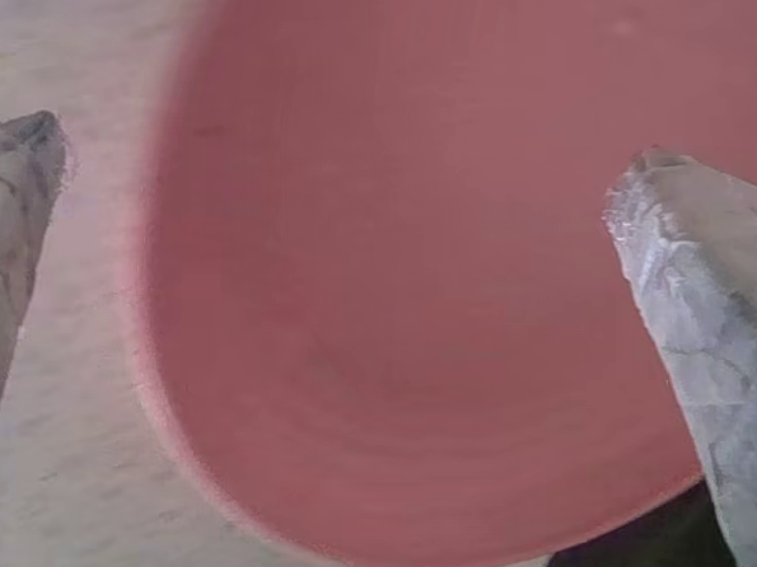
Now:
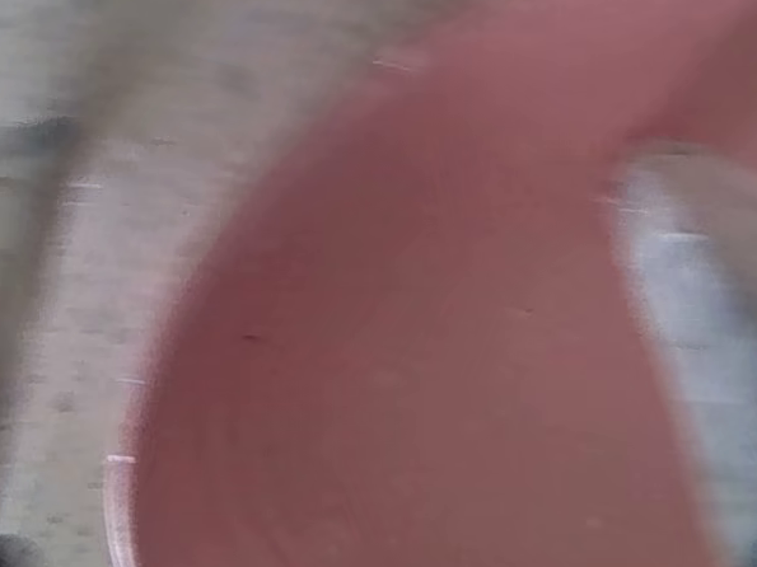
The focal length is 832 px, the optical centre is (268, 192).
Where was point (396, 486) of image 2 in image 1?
[341, 252]
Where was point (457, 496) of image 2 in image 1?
[389, 256]
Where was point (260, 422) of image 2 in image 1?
[230, 195]
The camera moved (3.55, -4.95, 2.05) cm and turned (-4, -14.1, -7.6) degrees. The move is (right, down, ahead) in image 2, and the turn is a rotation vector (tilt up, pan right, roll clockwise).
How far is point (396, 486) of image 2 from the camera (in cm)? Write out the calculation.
Same point in image 1: (341, 252)
Lens distortion: small
With the camera's turn undone = (341, 252) rotated by (4, 14.1, 7.6) degrees = (550, 219)
Disparity in y = 219 - 486 = -267 px
Pixels from centre = 219 - 192 = 27 px
Depth = (focal length · move down - pixels from centre · move ahead) / disparity = (832 · (-4.95) - 27 · 2.05) / (-267) = (-4118.4 - 55.35) / (-267) = -4173.75 / (-267) = 15.6 cm
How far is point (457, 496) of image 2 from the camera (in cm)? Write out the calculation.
Same point in image 1: (389, 256)
Lens distortion: small
With the camera's turn undone = (389, 256) rotated by (4, 14.1, 7.6) degrees = (602, 231)
Disparity in y = 231 - 496 = -265 px
Pixels from centre = 231 - 192 = 39 px
Depth = (focal length · move down - pixels from centre · move ahead) / disparity = (832 · (-4.95) - 39 · 2.05) / (-265) = (-4118.4 - 79.95) / (-265) = -4198.35 / (-265) = 15.8 cm
